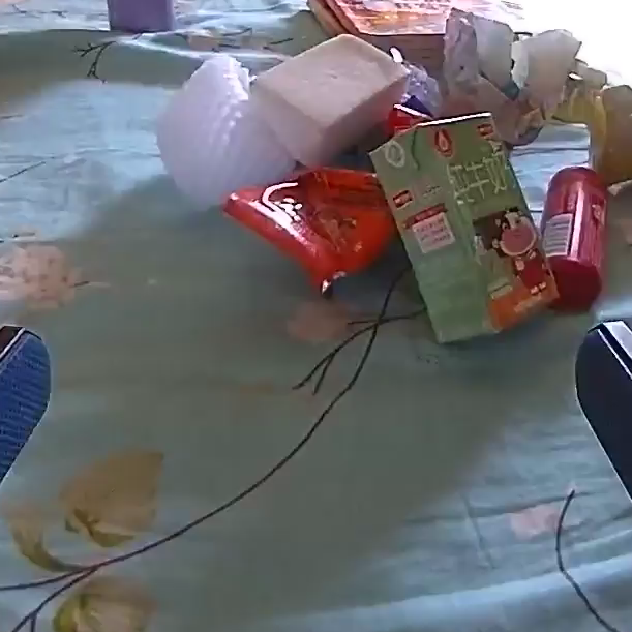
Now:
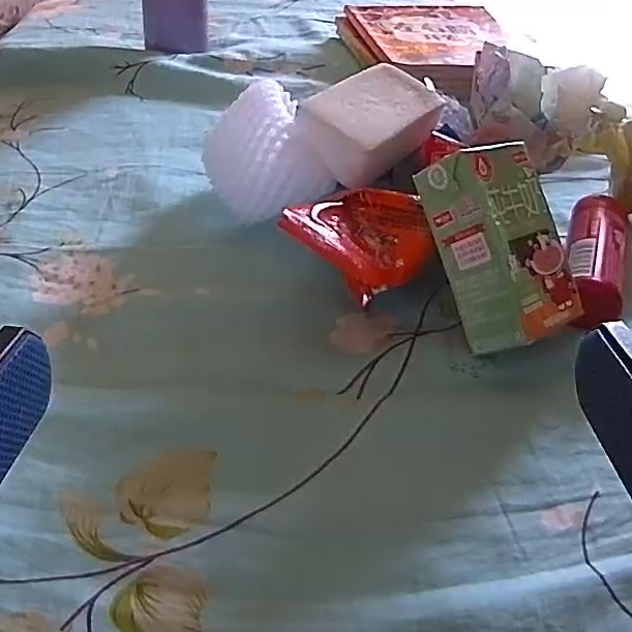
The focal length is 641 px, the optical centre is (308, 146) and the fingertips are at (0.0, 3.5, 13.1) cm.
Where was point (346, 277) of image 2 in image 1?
[302, 263]
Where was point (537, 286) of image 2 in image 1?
[506, 268]
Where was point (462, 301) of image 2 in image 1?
[426, 286]
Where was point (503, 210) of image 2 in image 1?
[466, 187]
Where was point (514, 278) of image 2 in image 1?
[479, 261]
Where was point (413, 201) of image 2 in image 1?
[372, 179]
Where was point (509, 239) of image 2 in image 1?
[474, 219]
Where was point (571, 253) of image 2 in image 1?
[546, 231]
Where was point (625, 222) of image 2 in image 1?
[605, 196]
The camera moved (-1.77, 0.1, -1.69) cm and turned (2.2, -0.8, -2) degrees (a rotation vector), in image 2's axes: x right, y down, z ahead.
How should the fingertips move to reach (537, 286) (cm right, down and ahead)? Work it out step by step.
Match in image 1: (506, 268)
Lens distortion: too large to triangulate
Depth by eye: about 25.3 cm
Right of the camera: about 9.7 cm
Down from the camera: about 5.9 cm
Offset = (right, down, depth) - fingertips = (9.7, 5.9, 25.3) - (0.0, 3.5, 13.1) = (9.7, 2.4, 12.2) cm
Would closing now pinch that exact spot? no
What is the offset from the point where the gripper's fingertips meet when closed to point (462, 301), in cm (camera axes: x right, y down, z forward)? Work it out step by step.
Match in image 1: (426, 286)
Lens distortion: too large to triangulate
Depth by eye: about 26.1 cm
Right of the camera: about 6.6 cm
Down from the camera: about 6.6 cm
Offset = (right, down, depth) - fingertips = (6.6, 6.6, 26.1) - (0.0, 3.5, 13.1) = (6.6, 3.1, 13.0) cm
Would closing now pinch that exact spot? no
